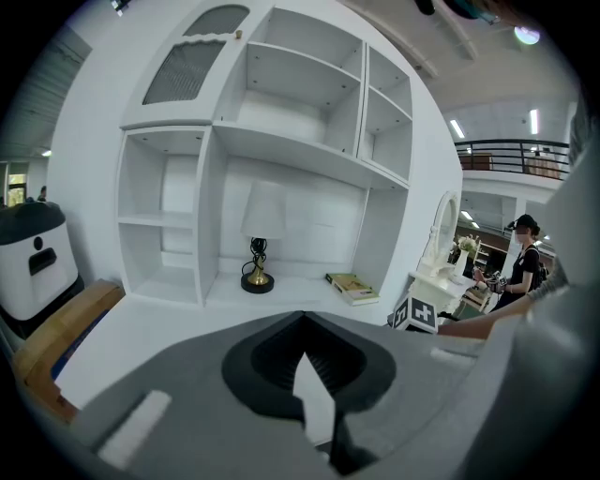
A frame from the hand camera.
Q1. By what amount is the spot at pixel (x=346, y=254) deeper than the spot at pixel (x=357, y=175)? Round it.
A1. 0.26 m

Q2. The spot at pixel (x=414, y=290) — depth? Round it.
A2. 0.99 m

Q3. Where along the depth axis is the spot at pixel (x=274, y=207), counting from the camera? Round it.
A3. 0.42 m

Q4. Distance of the spot at pixel (x=253, y=206) from the lens? Round it.
A4. 0.41 m

Q5. Give me the depth of the spot at pixel (x=352, y=192). Round it.
A5. 0.68 m

